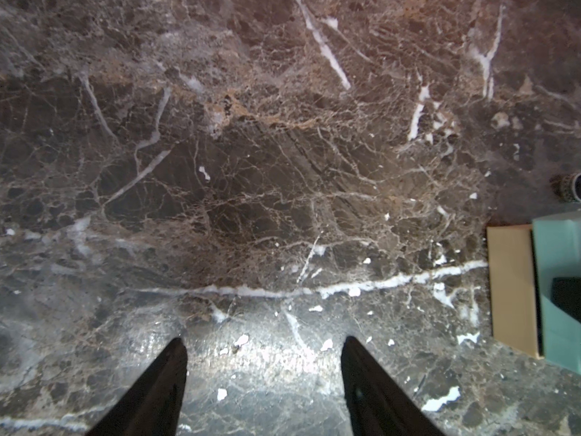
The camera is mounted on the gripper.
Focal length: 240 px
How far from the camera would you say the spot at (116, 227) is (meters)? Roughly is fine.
0.13 meters
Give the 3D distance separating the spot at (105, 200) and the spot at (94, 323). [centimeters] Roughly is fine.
6 centimeters
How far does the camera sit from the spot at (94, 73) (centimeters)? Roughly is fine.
12 centimeters
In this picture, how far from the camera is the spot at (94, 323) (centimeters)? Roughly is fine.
12 centimeters
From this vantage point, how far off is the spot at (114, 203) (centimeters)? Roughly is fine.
13 centimeters
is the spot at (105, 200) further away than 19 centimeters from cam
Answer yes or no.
no
